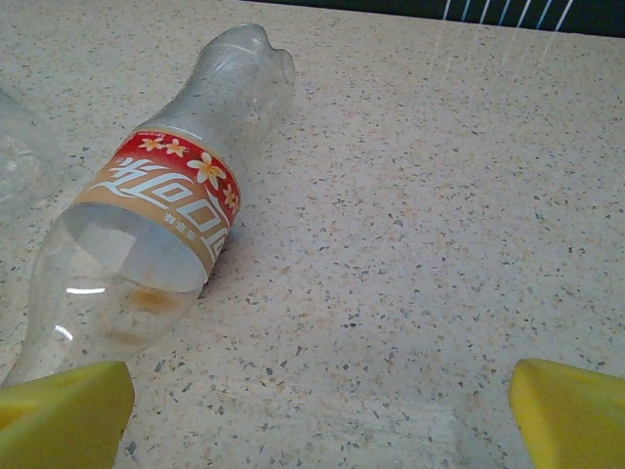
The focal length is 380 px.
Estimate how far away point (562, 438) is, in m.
0.075
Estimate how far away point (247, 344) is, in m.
0.170
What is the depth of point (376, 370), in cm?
16.4
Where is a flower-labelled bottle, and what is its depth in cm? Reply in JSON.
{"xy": [124, 261], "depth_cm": 14.1}
